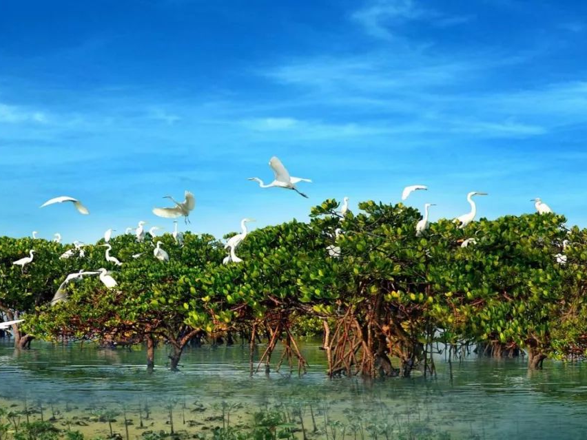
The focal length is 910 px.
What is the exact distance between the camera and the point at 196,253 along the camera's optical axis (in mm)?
28878

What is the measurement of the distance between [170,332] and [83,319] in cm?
288

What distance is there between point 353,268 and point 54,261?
22001mm

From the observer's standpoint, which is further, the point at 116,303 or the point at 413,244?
the point at 116,303

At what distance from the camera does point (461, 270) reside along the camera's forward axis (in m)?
20.8

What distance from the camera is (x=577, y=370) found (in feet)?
95.8

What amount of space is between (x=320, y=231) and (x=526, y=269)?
515cm

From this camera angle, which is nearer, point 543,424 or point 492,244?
point 543,424

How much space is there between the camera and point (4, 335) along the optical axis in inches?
2139

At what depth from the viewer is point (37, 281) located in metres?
38.6

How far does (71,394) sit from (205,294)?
425 centimetres

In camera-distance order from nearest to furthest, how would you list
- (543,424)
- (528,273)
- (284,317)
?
(543,424) → (528,273) → (284,317)

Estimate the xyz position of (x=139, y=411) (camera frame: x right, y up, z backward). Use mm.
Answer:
(-3047, -3793, -18155)

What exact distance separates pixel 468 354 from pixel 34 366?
749 inches

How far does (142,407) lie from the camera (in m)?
19.1

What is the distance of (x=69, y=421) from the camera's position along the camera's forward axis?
56.2 ft

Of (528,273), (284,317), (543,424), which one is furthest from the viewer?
(284,317)

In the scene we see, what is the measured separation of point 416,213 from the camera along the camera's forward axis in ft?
75.2

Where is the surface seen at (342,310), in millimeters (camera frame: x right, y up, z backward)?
(1295, -2390, -23942)

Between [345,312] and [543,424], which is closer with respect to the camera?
[543,424]

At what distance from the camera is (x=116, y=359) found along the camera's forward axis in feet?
119

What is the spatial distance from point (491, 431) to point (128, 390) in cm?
1050

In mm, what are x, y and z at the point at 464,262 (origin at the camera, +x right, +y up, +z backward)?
(3907, -979, -20805)
